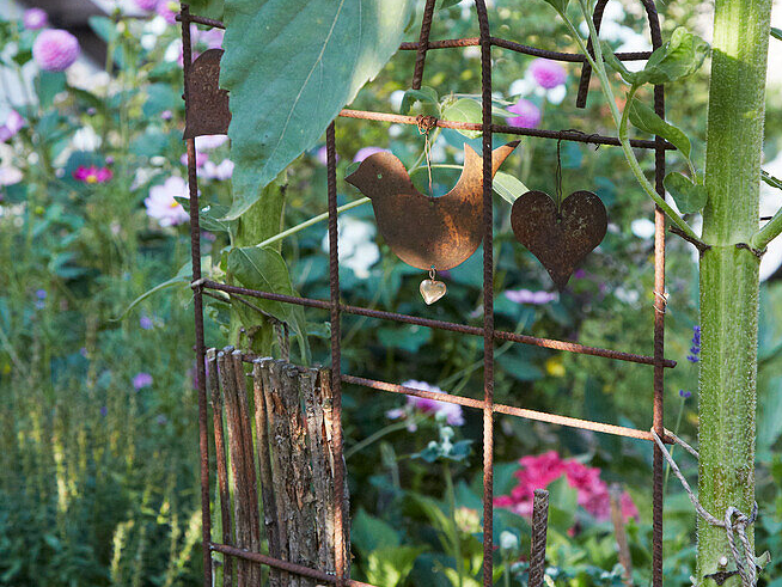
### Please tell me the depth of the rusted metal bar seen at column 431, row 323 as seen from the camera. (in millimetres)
Around 995 millimetres.

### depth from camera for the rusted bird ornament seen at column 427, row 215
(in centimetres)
Approximately 102.3 centimetres.

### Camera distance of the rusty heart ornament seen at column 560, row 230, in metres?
0.990 metres from the camera.

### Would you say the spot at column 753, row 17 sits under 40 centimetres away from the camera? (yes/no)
No.

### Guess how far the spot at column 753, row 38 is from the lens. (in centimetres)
Depth: 88.3 centimetres.

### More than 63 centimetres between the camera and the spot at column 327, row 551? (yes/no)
Yes.

